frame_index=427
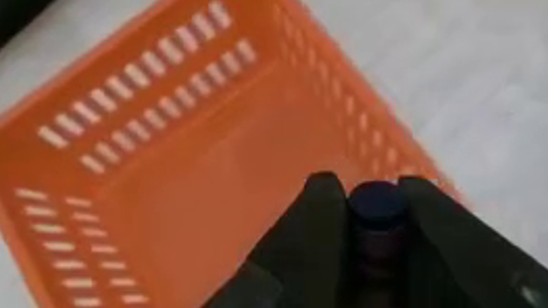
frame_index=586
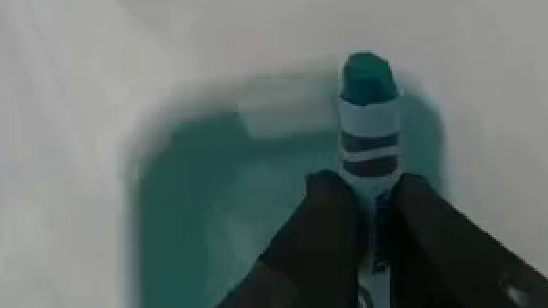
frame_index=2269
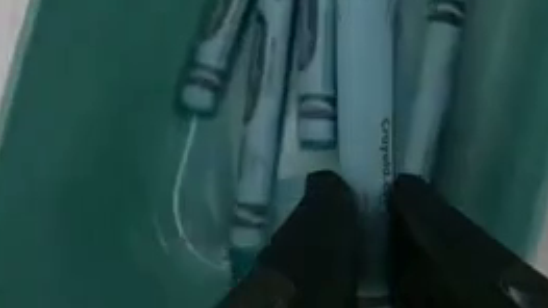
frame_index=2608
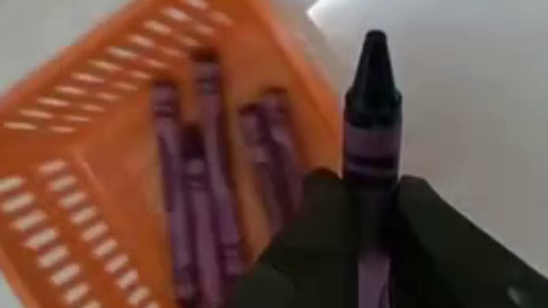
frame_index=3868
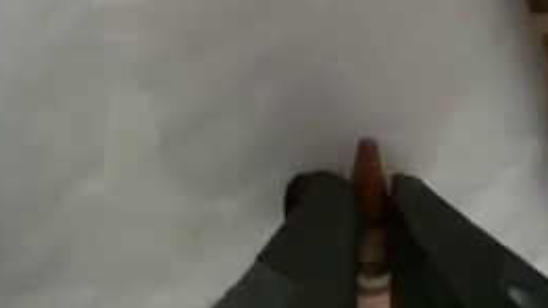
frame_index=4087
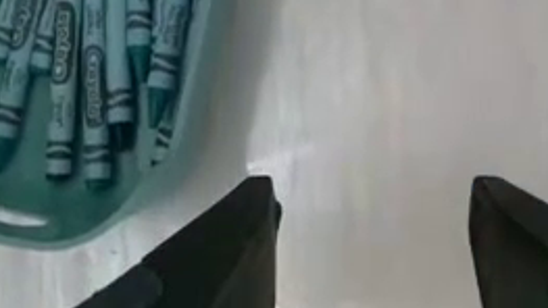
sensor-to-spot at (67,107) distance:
23.9 cm
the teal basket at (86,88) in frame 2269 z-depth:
14.6 cm
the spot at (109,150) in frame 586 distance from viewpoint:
29.1 cm
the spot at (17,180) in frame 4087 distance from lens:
24.4 cm
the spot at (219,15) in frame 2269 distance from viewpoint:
17.2 cm
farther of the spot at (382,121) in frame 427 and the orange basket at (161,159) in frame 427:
the orange basket at (161,159) in frame 427
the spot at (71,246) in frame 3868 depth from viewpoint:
9.5 cm
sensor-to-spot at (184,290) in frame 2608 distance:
25.3 cm
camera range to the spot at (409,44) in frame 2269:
16.4 cm
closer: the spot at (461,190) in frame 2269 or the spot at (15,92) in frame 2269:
the spot at (15,92) in frame 2269
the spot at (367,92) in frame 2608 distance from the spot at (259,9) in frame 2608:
10.7 cm
